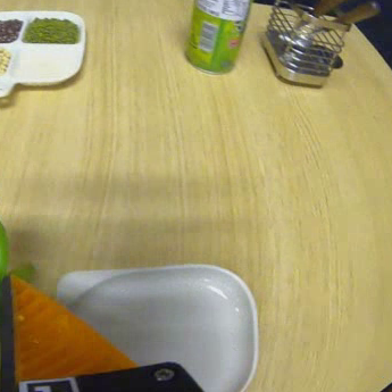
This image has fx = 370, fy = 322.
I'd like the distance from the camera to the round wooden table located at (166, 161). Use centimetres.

32 centimetres.

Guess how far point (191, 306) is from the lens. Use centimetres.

25 centimetres.

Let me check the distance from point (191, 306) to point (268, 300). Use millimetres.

65 millimetres.

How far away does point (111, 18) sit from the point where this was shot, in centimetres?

44 centimetres.

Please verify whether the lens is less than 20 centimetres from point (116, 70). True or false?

False.

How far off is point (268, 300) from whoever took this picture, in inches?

11 inches.

